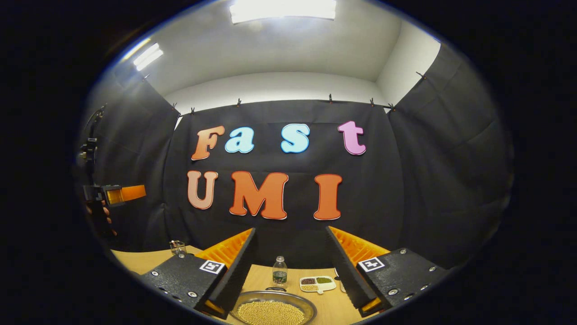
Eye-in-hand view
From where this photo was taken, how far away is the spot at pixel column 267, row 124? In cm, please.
84.7 centimetres
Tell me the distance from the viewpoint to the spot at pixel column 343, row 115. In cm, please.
81.6 centimetres
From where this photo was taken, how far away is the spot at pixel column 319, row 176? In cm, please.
75.7 centimetres
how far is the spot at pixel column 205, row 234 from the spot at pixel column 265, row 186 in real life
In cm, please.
54.4 centimetres
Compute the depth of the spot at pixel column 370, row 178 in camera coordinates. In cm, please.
73.4 centimetres
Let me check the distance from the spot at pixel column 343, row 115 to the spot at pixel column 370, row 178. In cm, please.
46.7 centimetres
